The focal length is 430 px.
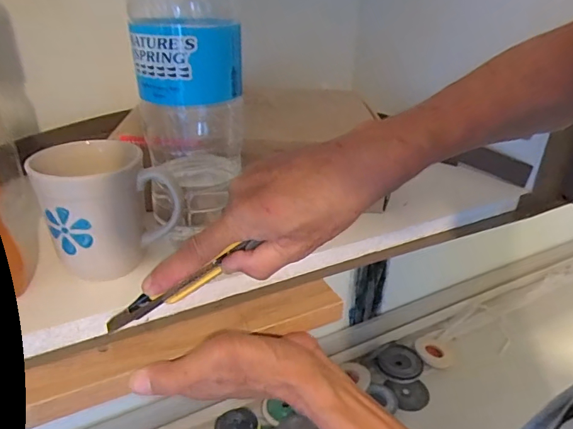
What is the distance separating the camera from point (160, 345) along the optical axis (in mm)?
303

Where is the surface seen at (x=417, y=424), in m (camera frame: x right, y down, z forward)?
(0.275, 0.441, 0.905)

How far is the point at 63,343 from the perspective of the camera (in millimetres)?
297

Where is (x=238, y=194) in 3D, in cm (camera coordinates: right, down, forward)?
(-3.0, -1.3, 27.2)

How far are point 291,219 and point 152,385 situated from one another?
0.467 ft

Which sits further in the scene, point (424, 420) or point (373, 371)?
point (373, 371)

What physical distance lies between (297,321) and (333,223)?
10.2 centimetres

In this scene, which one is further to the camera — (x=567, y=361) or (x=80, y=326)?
(x=567, y=361)

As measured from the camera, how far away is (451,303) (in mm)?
1218

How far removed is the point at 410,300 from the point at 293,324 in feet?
2.979

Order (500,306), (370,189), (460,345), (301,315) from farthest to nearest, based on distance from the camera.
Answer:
(500,306) → (460,345) → (301,315) → (370,189)

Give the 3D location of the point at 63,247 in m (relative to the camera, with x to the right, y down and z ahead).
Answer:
(-0.159, 0.024, 0.309)

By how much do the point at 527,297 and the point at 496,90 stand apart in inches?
47.44

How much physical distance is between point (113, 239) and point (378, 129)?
0.204 m

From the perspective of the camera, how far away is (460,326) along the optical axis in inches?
46.05

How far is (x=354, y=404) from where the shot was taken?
286mm

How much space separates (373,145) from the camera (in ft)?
0.877

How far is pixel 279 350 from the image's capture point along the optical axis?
0.970 feet

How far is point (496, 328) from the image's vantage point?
3.884ft

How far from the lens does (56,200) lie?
0.948 feet

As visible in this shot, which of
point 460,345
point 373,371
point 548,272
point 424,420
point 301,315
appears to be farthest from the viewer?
point 548,272

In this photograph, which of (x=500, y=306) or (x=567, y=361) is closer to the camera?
(x=567, y=361)

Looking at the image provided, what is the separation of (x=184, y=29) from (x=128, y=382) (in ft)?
0.756
